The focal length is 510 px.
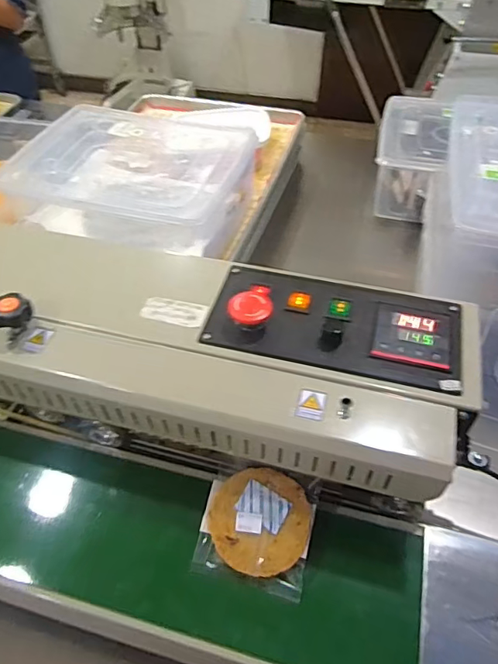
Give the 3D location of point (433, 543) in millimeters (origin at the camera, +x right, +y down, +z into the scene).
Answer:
(169, 194, 465)

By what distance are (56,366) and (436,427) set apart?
334 mm

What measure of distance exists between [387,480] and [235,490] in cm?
13.5

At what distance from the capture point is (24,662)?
521mm

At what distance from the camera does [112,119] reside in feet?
3.077

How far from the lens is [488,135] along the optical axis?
2.450 ft

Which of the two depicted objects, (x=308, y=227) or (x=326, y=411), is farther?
(x=308, y=227)

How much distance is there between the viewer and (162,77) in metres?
2.601

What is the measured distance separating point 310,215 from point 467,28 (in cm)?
114.0

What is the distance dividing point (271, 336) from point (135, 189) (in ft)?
1.412

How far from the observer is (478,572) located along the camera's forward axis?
0.444 metres

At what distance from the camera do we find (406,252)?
1035mm

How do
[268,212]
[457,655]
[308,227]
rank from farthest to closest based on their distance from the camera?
[308,227]
[268,212]
[457,655]

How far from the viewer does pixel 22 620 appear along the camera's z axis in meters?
0.546

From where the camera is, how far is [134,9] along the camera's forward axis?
7.464ft

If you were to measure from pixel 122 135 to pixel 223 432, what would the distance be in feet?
2.183

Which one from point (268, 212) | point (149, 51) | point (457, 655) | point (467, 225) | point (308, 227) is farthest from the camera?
point (149, 51)

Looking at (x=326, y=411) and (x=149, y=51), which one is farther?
(x=149, y=51)

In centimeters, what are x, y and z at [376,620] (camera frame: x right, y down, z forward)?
(10.6, 24.1, 42.1)

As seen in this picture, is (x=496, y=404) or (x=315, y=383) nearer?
(x=315, y=383)

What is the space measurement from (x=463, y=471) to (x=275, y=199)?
24.17 inches

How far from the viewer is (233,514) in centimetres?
45.0

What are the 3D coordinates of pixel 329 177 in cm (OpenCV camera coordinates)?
(18.6, -35.7, 120.5)
